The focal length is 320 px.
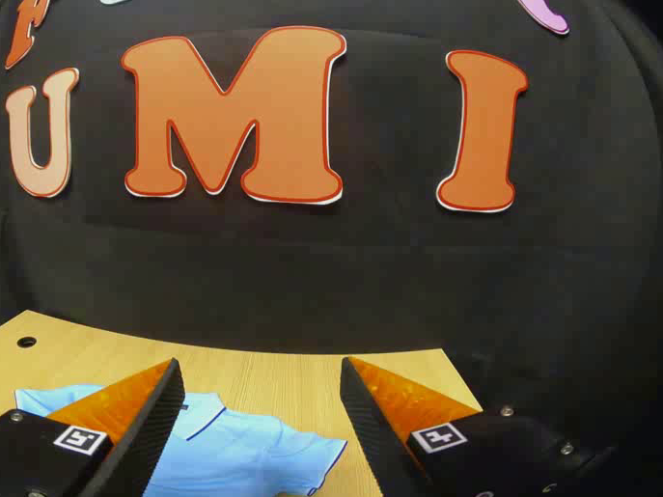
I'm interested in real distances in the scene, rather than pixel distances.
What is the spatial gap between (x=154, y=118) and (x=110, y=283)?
38.1cm

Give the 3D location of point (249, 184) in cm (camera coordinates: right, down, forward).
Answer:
(-11.6, -10.4, 42.5)

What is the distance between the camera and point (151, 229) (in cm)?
45.4

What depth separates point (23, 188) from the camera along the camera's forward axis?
0.398 metres

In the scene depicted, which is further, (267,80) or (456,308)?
(456,308)

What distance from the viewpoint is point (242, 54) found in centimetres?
35.4

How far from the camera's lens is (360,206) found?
453 mm

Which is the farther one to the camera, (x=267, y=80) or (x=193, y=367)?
(x=193, y=367)

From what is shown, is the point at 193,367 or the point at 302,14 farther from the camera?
the point at 193,367

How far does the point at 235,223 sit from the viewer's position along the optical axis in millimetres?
456

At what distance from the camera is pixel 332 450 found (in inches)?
13.91

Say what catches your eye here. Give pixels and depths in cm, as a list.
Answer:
- wooden table (304, 376): 54.3 cm

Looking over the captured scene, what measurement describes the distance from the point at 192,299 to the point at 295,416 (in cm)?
30.4

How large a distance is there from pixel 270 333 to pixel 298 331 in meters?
0.055

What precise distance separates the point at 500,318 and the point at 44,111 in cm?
104.1

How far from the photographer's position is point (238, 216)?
0.451m

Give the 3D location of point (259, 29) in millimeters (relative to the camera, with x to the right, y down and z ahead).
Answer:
(-84, -368, 343)

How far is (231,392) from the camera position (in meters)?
0.471
